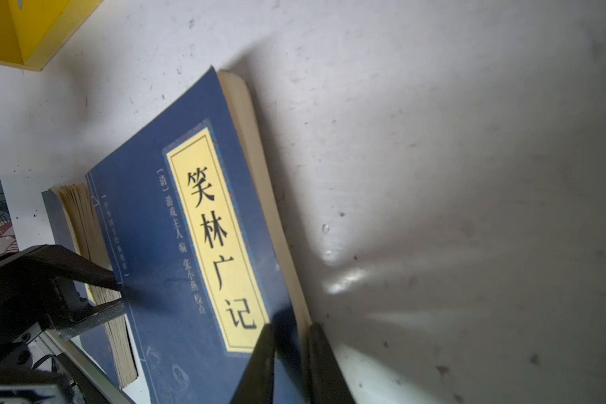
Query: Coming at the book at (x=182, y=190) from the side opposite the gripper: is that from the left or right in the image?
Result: Left.
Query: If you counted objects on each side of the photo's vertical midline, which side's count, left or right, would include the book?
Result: Left.
